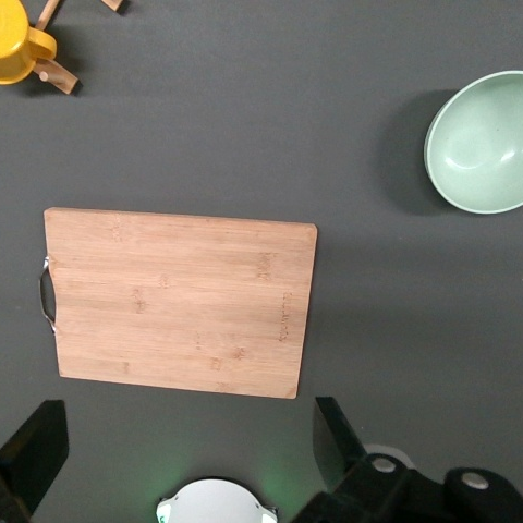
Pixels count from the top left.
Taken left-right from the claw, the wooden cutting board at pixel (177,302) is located 4.2 centimetres left.
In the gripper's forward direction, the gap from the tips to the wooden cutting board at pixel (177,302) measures 37.1 centimetres.
